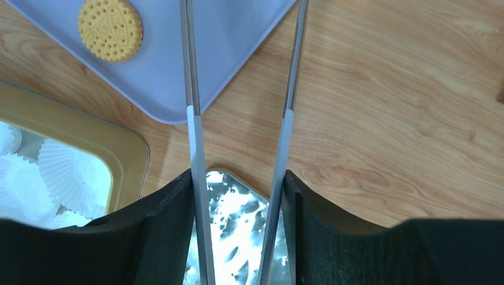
Q1. Pushing the cookie from its left side in the image, would it travel toward the edge or the middle of the photo?
A1. The middle.

Q2. The cookie lands on which side, left or right, if the image is flipped top-to-bottom?
A2. Left.

